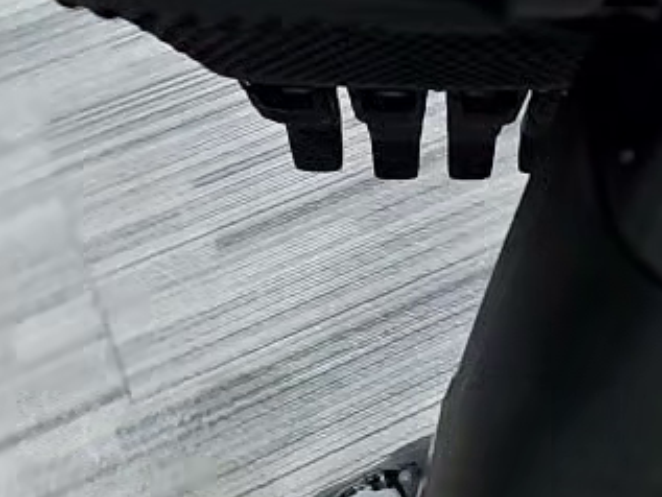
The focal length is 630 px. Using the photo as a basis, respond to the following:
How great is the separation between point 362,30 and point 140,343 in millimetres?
622

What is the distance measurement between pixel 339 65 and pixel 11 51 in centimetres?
79.1

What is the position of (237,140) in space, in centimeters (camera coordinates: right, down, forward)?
(-9.5, -11.2, 70.0)

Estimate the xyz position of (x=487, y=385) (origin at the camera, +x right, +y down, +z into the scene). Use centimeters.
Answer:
(1.7, 1.5, 6.7)

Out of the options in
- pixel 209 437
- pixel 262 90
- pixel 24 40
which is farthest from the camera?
pixel 24 40

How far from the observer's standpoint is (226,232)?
0.674 m

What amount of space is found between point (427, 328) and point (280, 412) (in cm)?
15.9

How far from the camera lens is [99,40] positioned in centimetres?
75.9

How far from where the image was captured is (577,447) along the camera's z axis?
5.8cm

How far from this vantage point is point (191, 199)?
0.689m

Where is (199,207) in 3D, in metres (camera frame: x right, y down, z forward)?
(-0.130, -0.040, 0.686)

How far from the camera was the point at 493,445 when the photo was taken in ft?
0.218

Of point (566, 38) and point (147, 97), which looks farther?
point (147, 97)

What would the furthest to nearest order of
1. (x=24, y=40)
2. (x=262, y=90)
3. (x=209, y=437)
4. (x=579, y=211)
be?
(x=24, y=40)
(x=209, y=437)
(x=262, y=90)
(x=579, y=211)

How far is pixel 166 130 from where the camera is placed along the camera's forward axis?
2.347 feet

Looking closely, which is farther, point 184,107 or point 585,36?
point 184,107

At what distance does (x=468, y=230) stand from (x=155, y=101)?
365 millimetres

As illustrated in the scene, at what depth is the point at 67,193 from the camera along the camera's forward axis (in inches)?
27.99

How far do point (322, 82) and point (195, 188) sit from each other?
2.023ft

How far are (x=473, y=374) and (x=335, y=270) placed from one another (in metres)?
0.574

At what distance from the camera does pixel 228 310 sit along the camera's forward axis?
2.136 feet

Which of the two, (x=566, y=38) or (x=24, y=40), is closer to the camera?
(x=566, y=38)

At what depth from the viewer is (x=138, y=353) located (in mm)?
654
